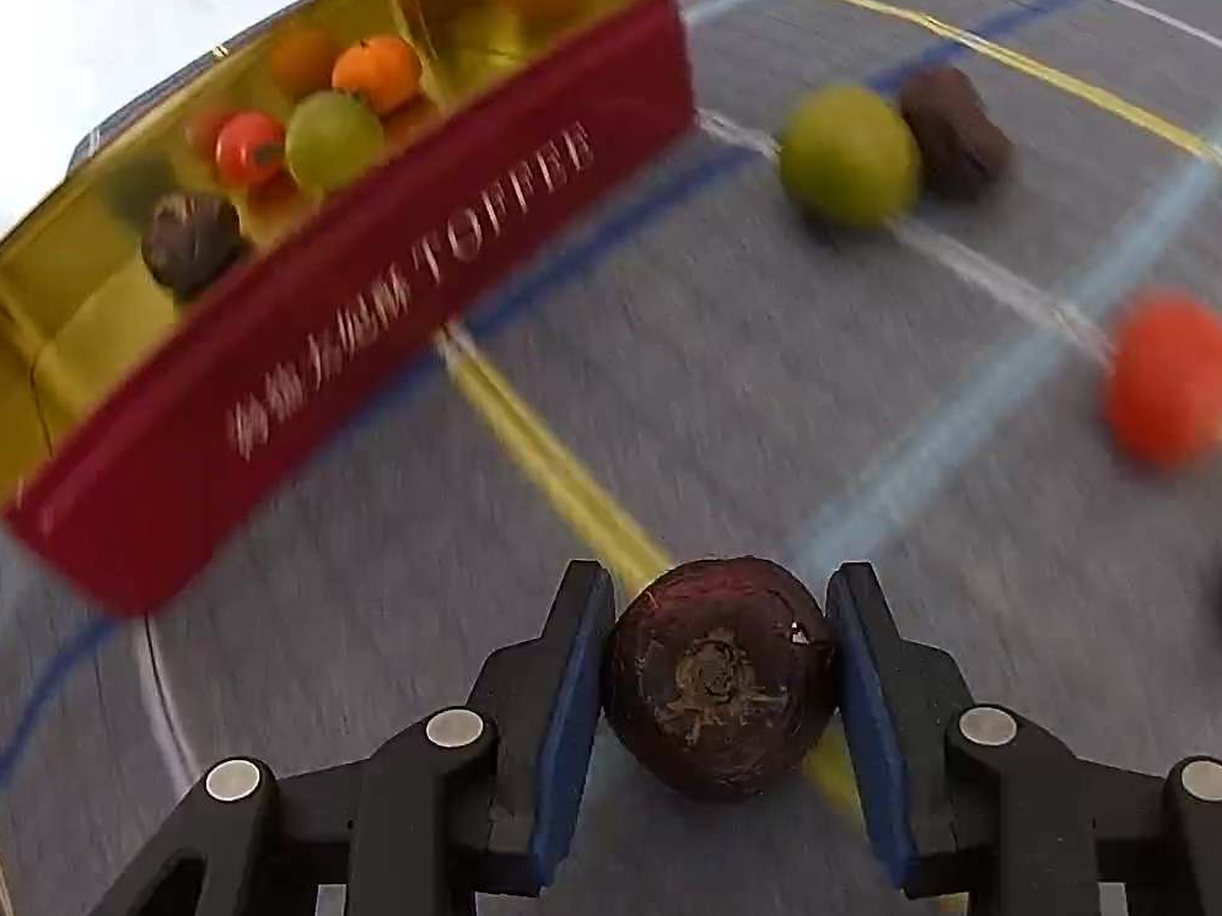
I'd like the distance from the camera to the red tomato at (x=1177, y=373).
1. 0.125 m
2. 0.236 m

1

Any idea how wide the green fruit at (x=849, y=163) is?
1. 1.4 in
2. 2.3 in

1

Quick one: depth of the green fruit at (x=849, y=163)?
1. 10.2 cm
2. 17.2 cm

2

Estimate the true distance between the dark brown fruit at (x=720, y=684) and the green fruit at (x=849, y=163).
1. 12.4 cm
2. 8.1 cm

1

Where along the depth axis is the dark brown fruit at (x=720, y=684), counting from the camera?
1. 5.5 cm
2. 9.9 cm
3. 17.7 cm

2

